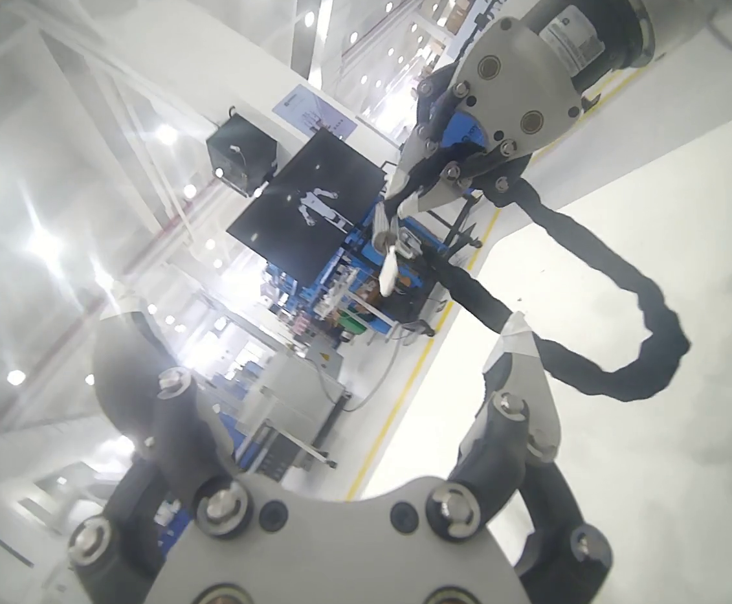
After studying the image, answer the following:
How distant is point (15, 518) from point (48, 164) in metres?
4.942

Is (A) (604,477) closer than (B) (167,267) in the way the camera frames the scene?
Yes

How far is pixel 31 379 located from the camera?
4146 mm

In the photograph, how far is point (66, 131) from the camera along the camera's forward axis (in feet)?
11.691

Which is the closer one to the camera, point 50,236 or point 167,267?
point 50,236

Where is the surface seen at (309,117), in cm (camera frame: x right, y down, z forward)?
(-65.8, -214.5, 351.6)

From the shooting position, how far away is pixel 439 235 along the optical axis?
3.589 metres

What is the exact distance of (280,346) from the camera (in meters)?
3.679

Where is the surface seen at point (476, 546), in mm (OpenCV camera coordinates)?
(21, 45, 57)

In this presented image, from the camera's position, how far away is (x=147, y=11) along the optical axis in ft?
11.581

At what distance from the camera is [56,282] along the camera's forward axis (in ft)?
13.474

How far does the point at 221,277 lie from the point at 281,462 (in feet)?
12.278

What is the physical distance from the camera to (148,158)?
4491 mm

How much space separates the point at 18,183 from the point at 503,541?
5.551 metres

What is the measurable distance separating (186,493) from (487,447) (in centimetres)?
6.9

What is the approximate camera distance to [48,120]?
10.891ft

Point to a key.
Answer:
(386, 239)

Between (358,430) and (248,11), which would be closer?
(358,430)
